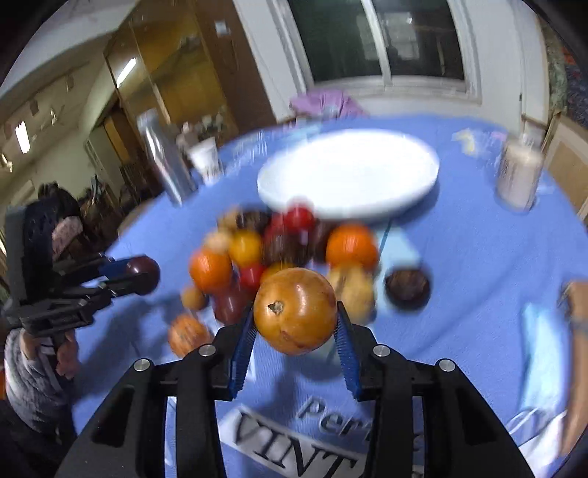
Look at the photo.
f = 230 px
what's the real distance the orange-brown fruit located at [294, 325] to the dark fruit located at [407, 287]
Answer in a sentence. Going straight from the orange-brown fruit located at [294, 325] to the dark fruit located at [407, 287] covers 10.2 centimeters.
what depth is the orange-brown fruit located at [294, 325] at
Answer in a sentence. From the viewpoint of this photo, the orange-brown fruit located at [294, 325] is 9.7 centimeters away.
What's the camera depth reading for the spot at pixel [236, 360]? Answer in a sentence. Seen from the camera, the spot at pixel [236, 360] lies at a depth of 7.4 centimeters.
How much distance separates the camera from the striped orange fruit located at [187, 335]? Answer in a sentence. The striped orange fruit located at [187, 335] has a depth from the camera of 16.9 centimeters.
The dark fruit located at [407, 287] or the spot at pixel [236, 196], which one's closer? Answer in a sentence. When the spot at pixel [236, 196] and the dark fruit located at [407, 287] are compared by distance to the camera, the closer is the dark fruit located at [407, 287].
